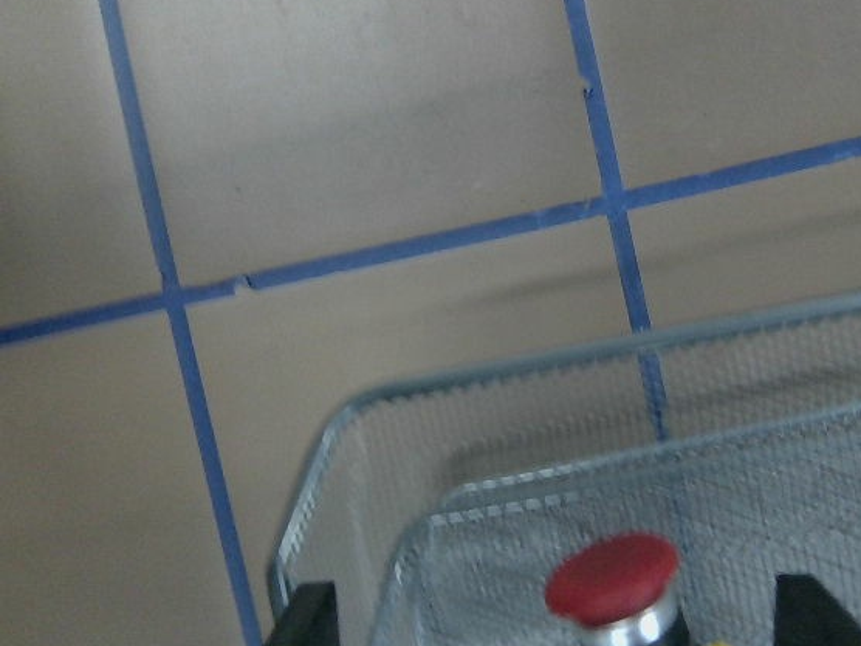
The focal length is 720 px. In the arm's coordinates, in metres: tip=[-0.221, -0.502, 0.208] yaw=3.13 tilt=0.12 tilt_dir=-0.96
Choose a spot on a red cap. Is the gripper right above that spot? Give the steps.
Red cap: pixel (621, 575)
Spot straight below the gripper: (551, 448)
Error right in the picture: about 0.021 m
Error up in the picture: about -0.014 m
Picture right, in the arm's axes = (cos(yaw), sin(yaw)) = (cos(3.13), sin(3.13)) = (-1.000, 0.012)
Picture up, in the arm's axes = (-sin(yaw), cos(yaw)) = (-0.012, -1.000)
Move = error right * picture right + error up * picture up = 0.021 * (-1.000, 0.012) + (-0.014) * (-0.012, -1.000) = (-0.021, 0.014) m
Goal = tip + move = (-0.221, -0.502) + (-0.021, 0.014) = (-0.242, -0.488) m
Length of the move = sqrt((-0.021)^2 + 0.014^2) = 0.025 m
Lined up (within 0.02 m)? 0.025 >= 0.02, so no
